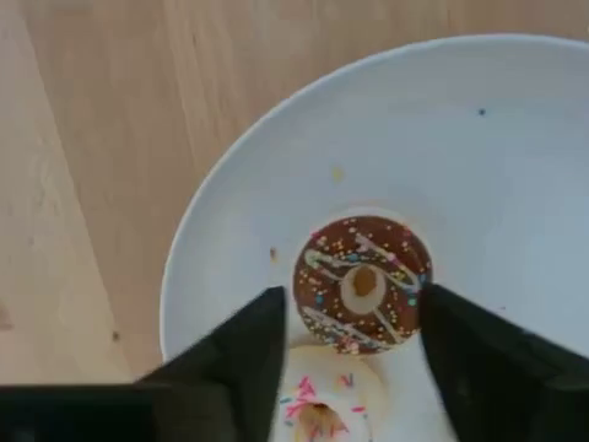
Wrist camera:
Q: Find the distance between the whitish donut at (322, 411) and the camera. [m] Roughly is fine.
A: 0.14
Q: Need depth of the white plate at (530, 184) from the camera. [m] Roughly is fine.
A: 0.12
Q: I want to know how far the spot at (506, 332) is from the camera. [m] Roughly is fine.
A: 0.07
Q: I want the one farther from the camera, the spot at (253, 182) or the spot at (511, 372).
A: spot at (253, 182)
Q: Which is the closer of the two, the spot at (461, 384) or the spot at (552, 19)?
A: spot at (461, 384)
Q: quick q: the small brown sprinkled donut at (361, 283) under 0.054 m from the cam?
A: no
Q: The spot at (515, 307) is how far from the camera (m)? Roughly is fine.
A: 0.14
Q: In this picture, how far from the camera is the spot at (423, 314) (m)? Roughly is fine.
A: 0.10
